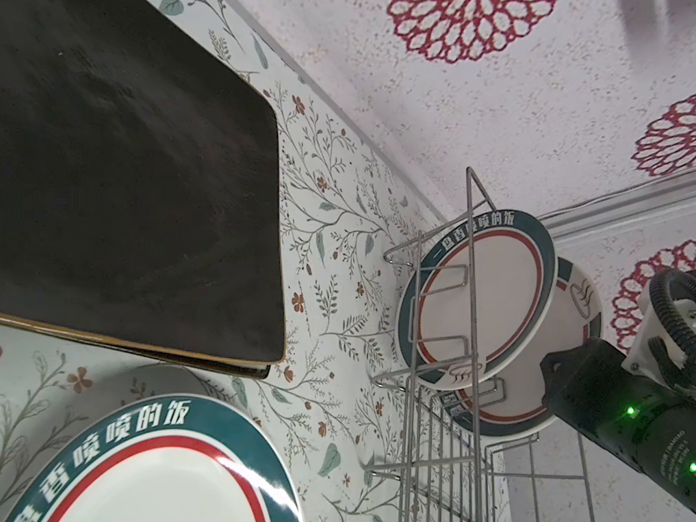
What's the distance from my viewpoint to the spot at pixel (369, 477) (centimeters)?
It's roughly 40.5 cm from the lens.
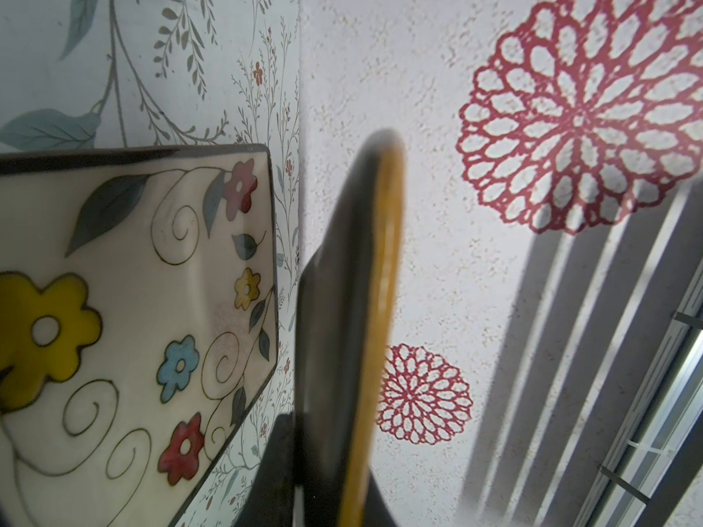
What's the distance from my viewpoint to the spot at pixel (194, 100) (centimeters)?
It's roughly 17.2 cm from the lens.
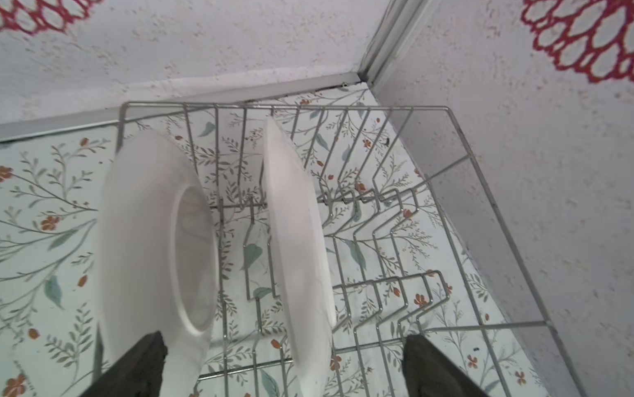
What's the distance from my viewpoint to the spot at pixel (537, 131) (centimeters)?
It's roughly 35.3 cm from the lens.
